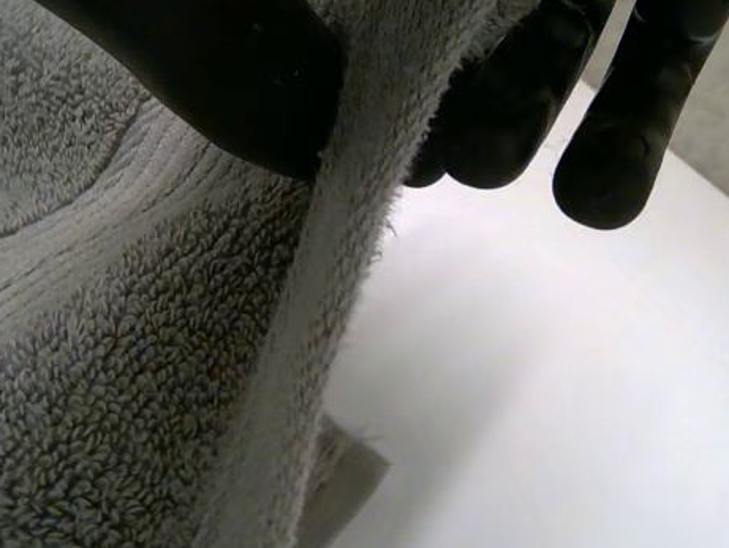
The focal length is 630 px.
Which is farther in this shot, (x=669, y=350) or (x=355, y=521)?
(x=669, y=350)

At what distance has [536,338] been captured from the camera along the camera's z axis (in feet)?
1.067

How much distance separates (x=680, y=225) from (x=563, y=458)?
0.992 ft

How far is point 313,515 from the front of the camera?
0.704ft

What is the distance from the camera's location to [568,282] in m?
0.372

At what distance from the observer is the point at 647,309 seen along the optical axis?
1.262 feet

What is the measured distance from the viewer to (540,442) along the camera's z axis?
0.275 meters

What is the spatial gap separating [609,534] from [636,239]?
0.822ft

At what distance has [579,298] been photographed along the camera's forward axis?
0.366m

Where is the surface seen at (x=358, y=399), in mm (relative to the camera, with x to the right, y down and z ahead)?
(-2, 50, 253)

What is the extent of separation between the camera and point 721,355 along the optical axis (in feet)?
1.243

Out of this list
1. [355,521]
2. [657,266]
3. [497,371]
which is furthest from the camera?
[657,266]

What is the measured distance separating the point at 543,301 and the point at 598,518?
12.6 centimetres

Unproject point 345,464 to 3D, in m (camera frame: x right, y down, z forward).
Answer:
(-0.007, 0.068, 0.230)

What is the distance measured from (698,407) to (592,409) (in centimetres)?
7.8

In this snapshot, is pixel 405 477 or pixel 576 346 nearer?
pixel 405 477

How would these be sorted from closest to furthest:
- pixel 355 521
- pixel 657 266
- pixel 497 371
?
1. pixel 355 521
2. pixel 497 371
3. pixel 657 266

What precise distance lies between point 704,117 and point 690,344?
305 millimetres

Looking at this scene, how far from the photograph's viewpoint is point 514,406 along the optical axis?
0.285 m

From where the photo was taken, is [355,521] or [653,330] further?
[653,330]

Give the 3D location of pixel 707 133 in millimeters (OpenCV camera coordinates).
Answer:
(333, -135, 575)

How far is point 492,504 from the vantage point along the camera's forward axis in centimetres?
24.3

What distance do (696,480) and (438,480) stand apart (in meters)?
0.142
